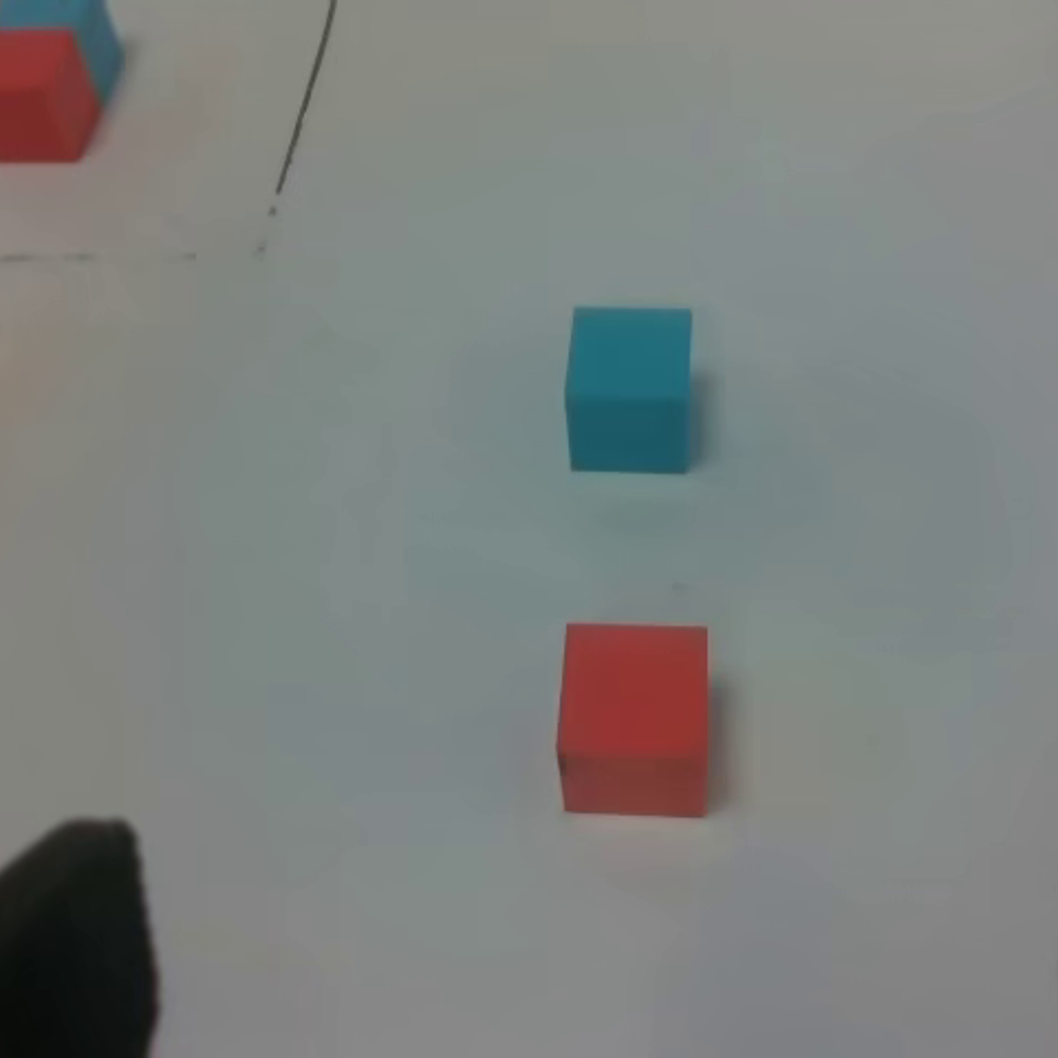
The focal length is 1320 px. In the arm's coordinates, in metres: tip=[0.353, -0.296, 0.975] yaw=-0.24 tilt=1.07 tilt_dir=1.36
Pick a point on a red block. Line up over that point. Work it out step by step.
Red block: pixel (635, 715)
Going straight down, the gripper lands: below the image
Offset right in the image ≈ 0.010 m
Offset up in the image ≈ 0.134 m
Image right, in the arm's axes = (cos(yaw), sin(yaw)) = (cos(-0.24), sin(-0.24)) = (0.971, -0.238)
Image up, in the arm's axes = (-sin(yaw), cos(yaw)) = (0.238, 0.971)
Move = offset right * image right + offset up * image up = 0.010 * (0.971, -0.238) + 0.134 * (0.238, 0.971) = (0.042, 0.128) m
New position = tip + move = (0.353, -0.296) + (0.042, 0.128) = (0.395, -0.168) m
Distance to move = sqrt(0.042^2 + 0.128^2) = 0.135 m
Lined up already (within 0.02 m)? 0.135 >= 0.02, so no
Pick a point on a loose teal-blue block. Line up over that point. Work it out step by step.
Loose teal-blue block: pixel (631, 391)
Going straight down, the gripper lands: below the image
Offset right in the image ≈ 0.014 m
Offset up in the image ≈ 0.253 m
Image right, in the arm's axes = (cos(yaw), sin(yaw)) = (cos(-0.24), sin(-0.24)) = (0.971, -0.238)
Image up, in the arm's axes = (-sin(yaw), cos(yaw)) = (0.238, 0.971)
Move = offset right * image right + offset up * image up = 0.014 * (0.971, -0.238) + 0.253 * (0.238, 0.971) = (0.074, 0.242) m
New position = tip + move = (0.353, -0.296) + (0.074, 0.242) = (0.427, -0.054) m
Distance to move = sqrt(0.074^2 + 0.242^2) = 0.253 m
Lined up already (within 0.02 m)? 0.253 >= 0.02, so no
